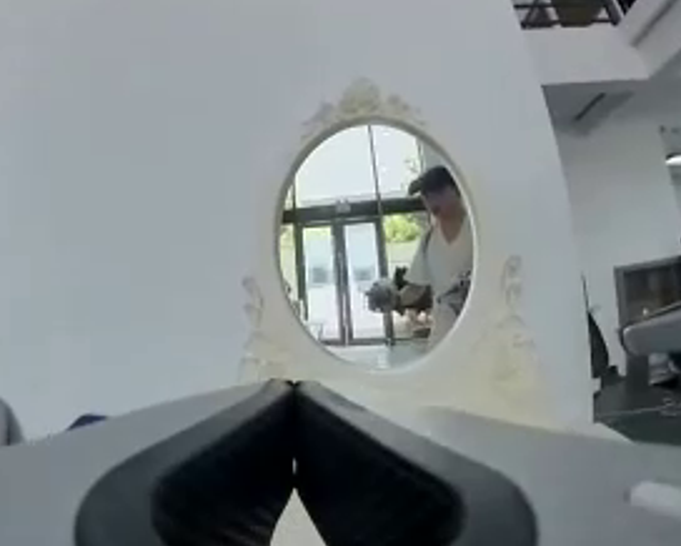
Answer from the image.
how about point (624, 191), is it farther than 300 in from the camera
=> no
Give the depth of point (241, 11) relative to the camera. Answer in a sentence.
=> Along the camera's viewing axis, point (241, 11) is 35.7 in out.
Need depth of point (446, 76) from the camera. Answer in a sentence.
=> Along the camera's viewing axis, point (446, 76) is 33.5 in out.
Give me the depth of point (344, 299). Answer in a sentence.
=> The distance between the lens and point (344, 299) is 35.5 in.
